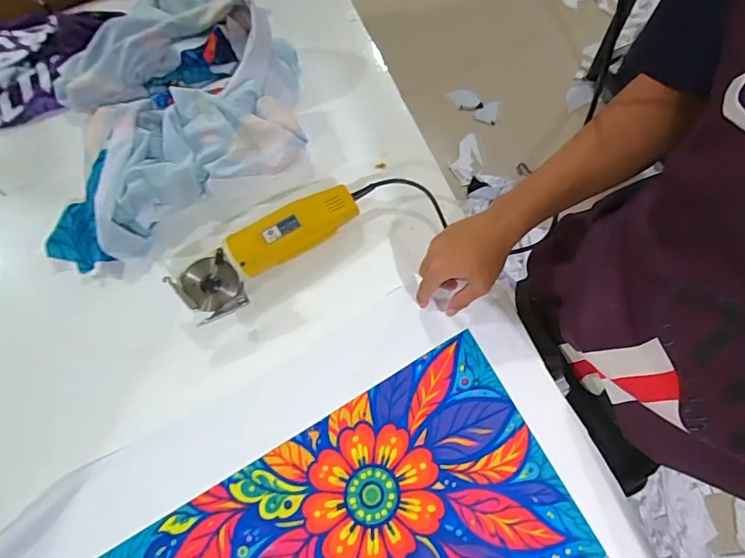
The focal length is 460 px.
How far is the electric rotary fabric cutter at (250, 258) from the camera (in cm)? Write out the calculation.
Edges: (186, 305), (351, 193)
Actual size across the view ≈ 26.0 cm
Apparent size = √((351 − 186)² + (305 − 193)²) = 199 px
Depth = focal length × actual size / apparent size = 460 × 26.0 / 199 = 60.1 cm
